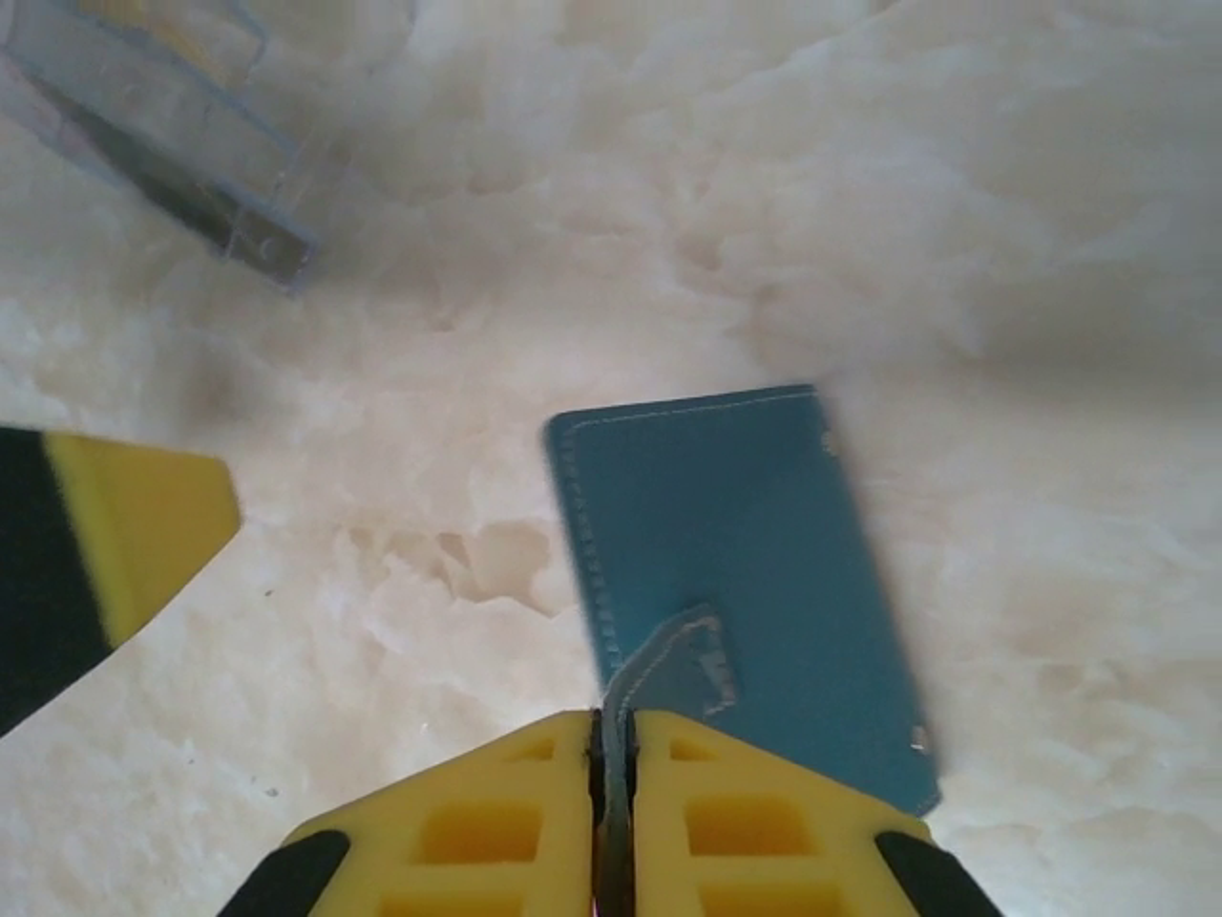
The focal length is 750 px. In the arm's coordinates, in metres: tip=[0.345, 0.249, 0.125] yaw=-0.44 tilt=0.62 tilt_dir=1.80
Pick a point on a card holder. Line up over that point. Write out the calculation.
Card holder: at (737, 554)
Spot straight below the gripper: (730, 658)
Offset right in the image ≈ 0.000 m
Offset up in the image ≈ 0.019 m
Image right, in the arm's axes = (cos(yaw), sin(yaw)) = (cos(-0.44), sin(-0.44)) = (0.905, -0.426)
Image up, in the arm's axes = (-sin(yaw), cos(yaw)) = (0.426, 0.905)
Move = offset right × image right + offset up × image up = 0.000 × (0.905, -0.426) + 0.019 × (0.426, 0.905) = (0.008, 0.017) m
Target = tip + move = (0.345, 0.249) + (0.008, 0.017) = (0.353, 0.266) m
Length of the move = √(0.008² + 0.017²) = 0.019 m
Lined up before moving (within 0.02 m)? 0.019 < 0.02, so yes
